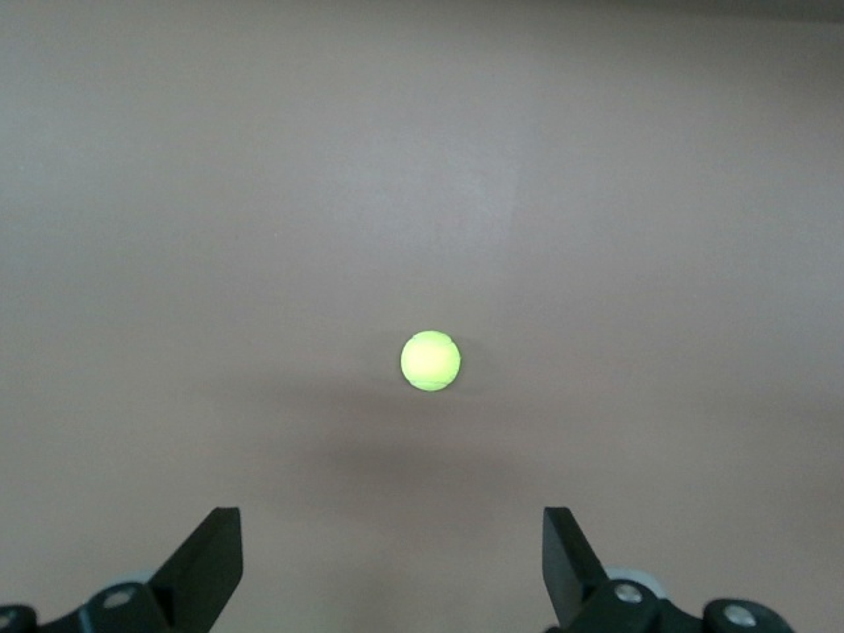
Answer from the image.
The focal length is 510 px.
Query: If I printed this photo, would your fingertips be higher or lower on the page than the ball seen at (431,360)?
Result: Lower.
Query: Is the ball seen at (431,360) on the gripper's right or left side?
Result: Right.
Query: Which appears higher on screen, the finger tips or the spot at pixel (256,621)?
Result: The finger tips.
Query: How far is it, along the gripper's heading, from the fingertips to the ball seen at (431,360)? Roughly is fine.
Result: 15 in.
